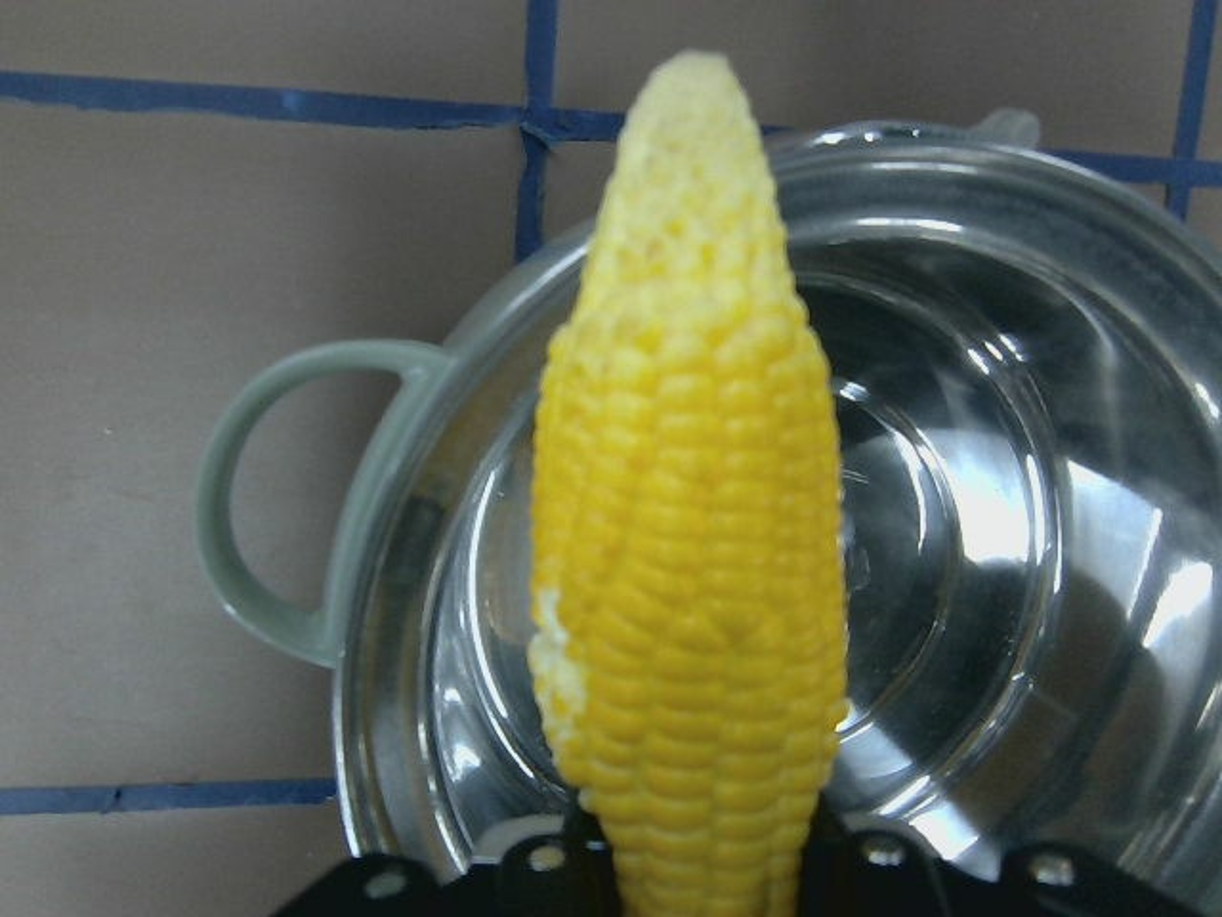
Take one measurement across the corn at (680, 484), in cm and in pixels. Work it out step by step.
Physical span ≈ 4.1 cm
Endpoints: (533, 484), (837, 484)
Apparent span = 837 - 533 = 304 px
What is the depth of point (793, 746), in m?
0.115
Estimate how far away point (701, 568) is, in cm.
10.5
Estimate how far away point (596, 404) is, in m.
0.109
